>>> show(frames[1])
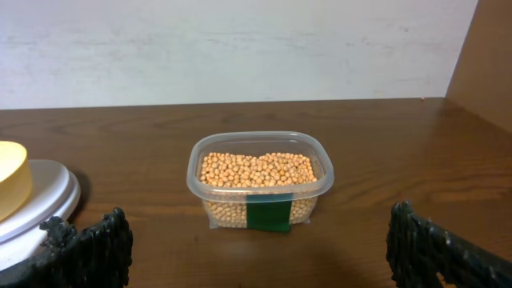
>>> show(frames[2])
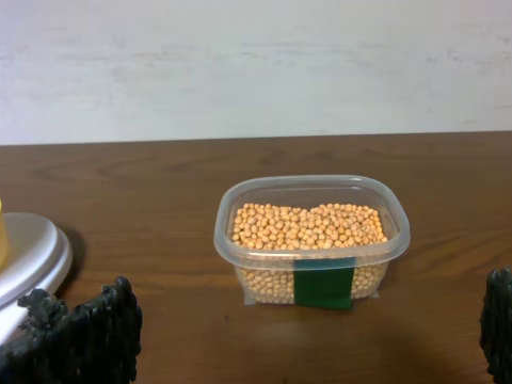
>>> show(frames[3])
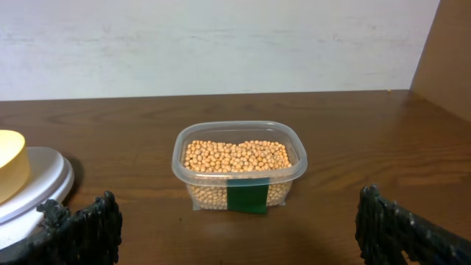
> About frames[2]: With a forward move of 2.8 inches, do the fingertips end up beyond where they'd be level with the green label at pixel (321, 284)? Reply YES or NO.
NO.
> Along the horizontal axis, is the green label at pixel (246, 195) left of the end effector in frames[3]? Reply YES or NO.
NO.
